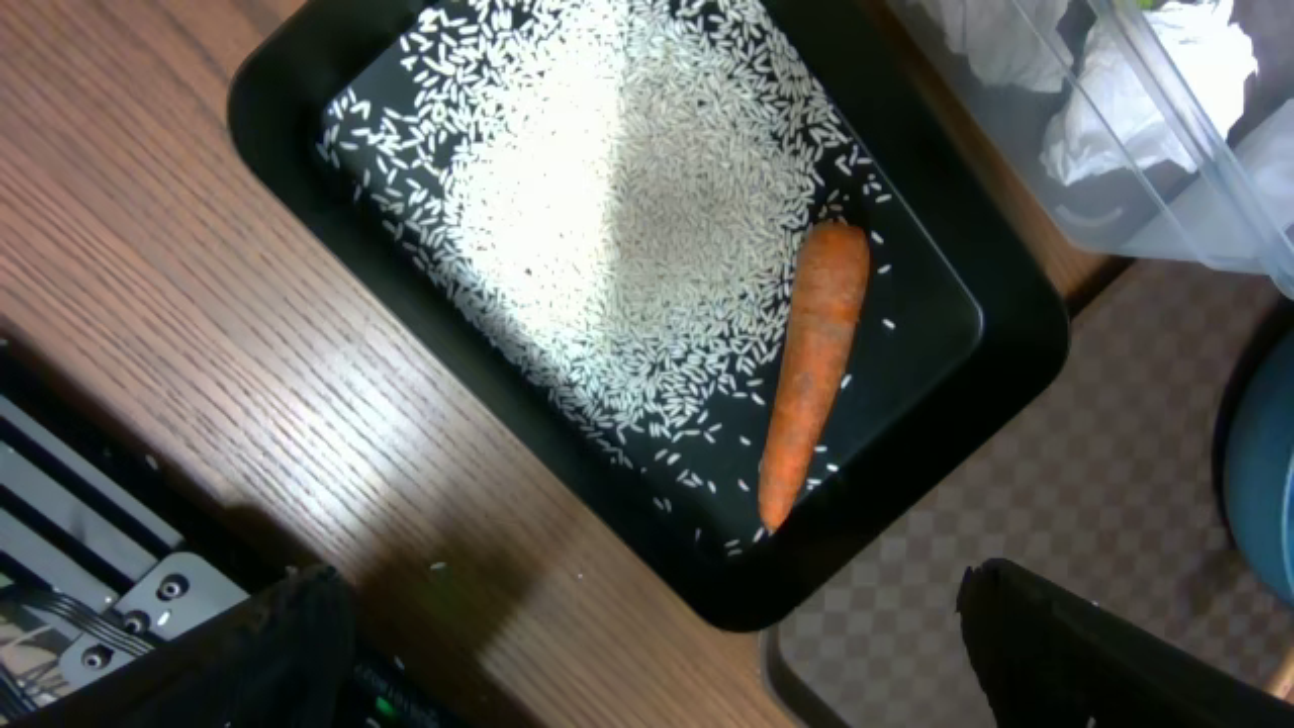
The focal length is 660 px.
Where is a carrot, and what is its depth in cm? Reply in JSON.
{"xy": [834, 265], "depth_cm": 24.9}
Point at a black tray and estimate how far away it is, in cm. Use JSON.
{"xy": [951, 373], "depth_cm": 29.2}
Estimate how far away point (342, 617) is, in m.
0.096
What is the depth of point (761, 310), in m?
0.275
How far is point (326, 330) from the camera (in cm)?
25.7
